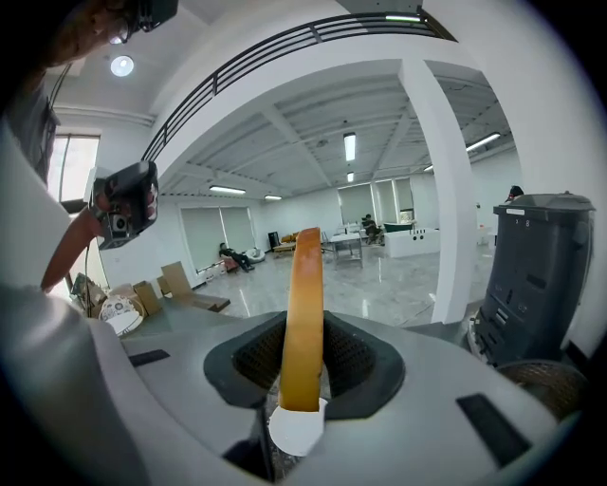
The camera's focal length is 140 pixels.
Operator: Tell me the distance from the camera to pixel (424, 252). Use m.
Robot: The camera is 3.20 m from pixel (424, 252).
Operator: If you measured straight from pixel (191, 271) to pixel (424, 252) with a ruler, what would you get? Use m.
Robot: roughly 6.61 m
Operator: Pixel (312, 173) and pixel (306, 150): which of them is farther from the lens?
Robot: It would be pixel (312, 173).
Operator: Who is nearer to the camera, pixel (191, 271) or pixel (292, 216)?
Robot: Pixel (191, 271) is closer.
Operator: Please report the distance between the lens and pixel (195, 229). Use m.
Robot: Estimated at 3.95 m.
Operator: Camera-to-pixel (336, 270) range? Use m.
Robot: It's roughly 3.58 m from the lens.
